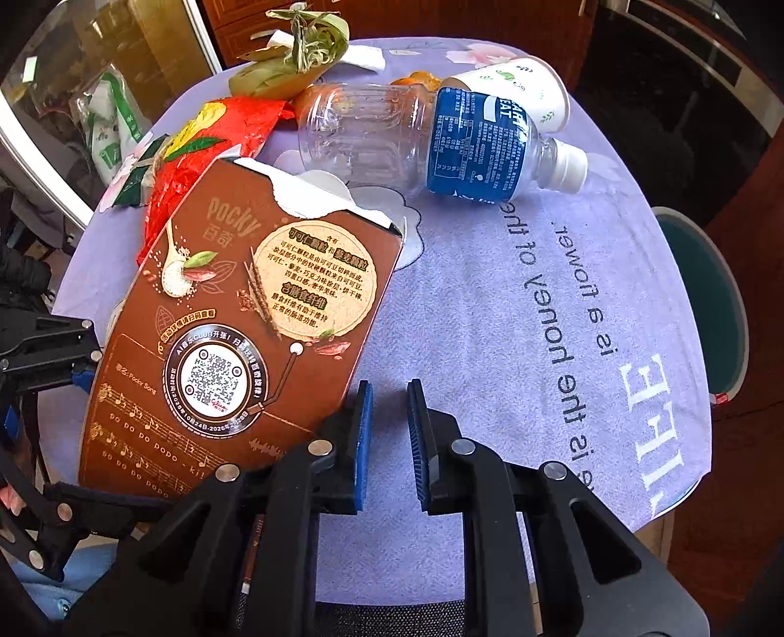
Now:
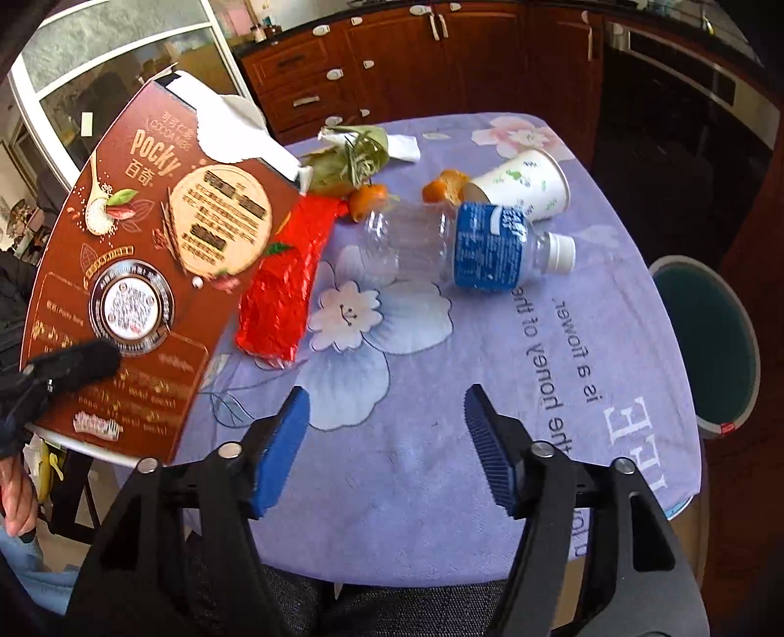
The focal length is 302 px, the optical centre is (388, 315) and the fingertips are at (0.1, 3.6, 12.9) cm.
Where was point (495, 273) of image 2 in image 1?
[487, 172]
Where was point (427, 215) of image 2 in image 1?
[394, 97]
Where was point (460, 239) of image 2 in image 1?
[440, 124]
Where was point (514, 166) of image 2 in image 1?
[506, 68]
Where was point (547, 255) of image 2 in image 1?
[553, 163]
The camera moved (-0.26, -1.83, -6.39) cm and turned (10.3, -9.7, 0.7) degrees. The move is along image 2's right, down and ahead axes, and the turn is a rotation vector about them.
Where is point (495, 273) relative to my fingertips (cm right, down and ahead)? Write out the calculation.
Match in image 1: (487, 172)
Lens distortion: too large to triangulate
Depth ≈ 19.1 cm
Right of the camera ≈ 7.2 cm
Down from the camera ≈ -2.8 cm
From the fingertips = (right, down, depth) - fingertips = (7.2, -2.8, 19.1) - (0.1, 3.6, 12.9) = (7.1, -6.4, 6.2) cm
Would the fingertips close on that exact spot? no
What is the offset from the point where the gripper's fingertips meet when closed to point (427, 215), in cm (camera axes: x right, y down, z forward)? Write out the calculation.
Match in image 1: (394, 97)
Lens distortion: too large to triangulate
Depth ≈ 20.6 cm
Right of the camera ≈ 2.8 cm
Down from the camera ≈ -7.1 cm
From the fingertips = (right, down, depth) - fingertips = (2.8, -7.1, 20.6) - (0.1, 3.6, 12.9) = (2.7, -10.7, 7.7) cm
Would the fingertips close on that exact spot? no
